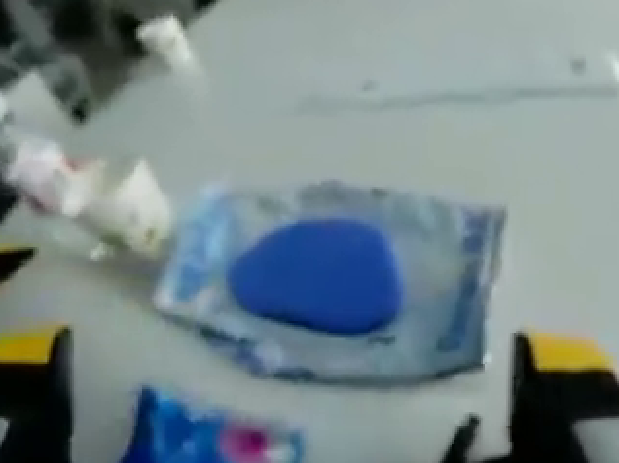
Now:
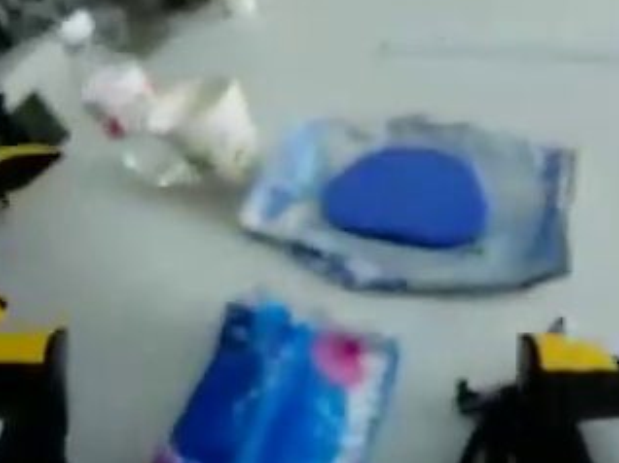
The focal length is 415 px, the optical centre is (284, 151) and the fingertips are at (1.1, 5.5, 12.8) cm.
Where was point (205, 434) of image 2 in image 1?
out of view
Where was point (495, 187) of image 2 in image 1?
[411, 262]
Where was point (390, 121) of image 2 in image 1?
[302, 191]
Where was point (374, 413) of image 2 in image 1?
out of view
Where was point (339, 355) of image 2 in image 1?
[244, 447]
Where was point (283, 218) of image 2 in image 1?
[194, 300]
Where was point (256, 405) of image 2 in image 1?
out of view
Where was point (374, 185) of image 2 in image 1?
[284, 264]
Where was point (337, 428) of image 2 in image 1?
out of view
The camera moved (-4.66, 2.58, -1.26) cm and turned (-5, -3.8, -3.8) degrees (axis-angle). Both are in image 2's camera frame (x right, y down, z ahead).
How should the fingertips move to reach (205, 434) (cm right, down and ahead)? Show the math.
Match in image 1: out of view, so can't triangulate
Estimated depth ~ 17.3 cm
Right of the camera ~ -4.0 cm
Down from the camera ~ 14.5 cm
From the fingertips = (right, down, depth) - fingertips = (-4.0, 14.5, 17.3) - (1.1, 5.5, 12.8) = (-5.1, 9.0, 4.5) cm
Is that point where the fingertips would close? no
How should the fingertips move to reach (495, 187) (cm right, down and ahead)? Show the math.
Match in image 1: (411, 262)
Lens distortion: too large to triangulate
Estimated depth ~ 22.6 cm
Right of the camera ~ 12.7 cm
Down from the camera ~ 2.2 cm
From the fingertips = (right, down, depth) - fingertips = (12.7, 2.2, 22.6) - (1.1, 5.5, 12.8) = (11.6, -3.3, 9.8) cm
Is that point where the fingertips would close? no
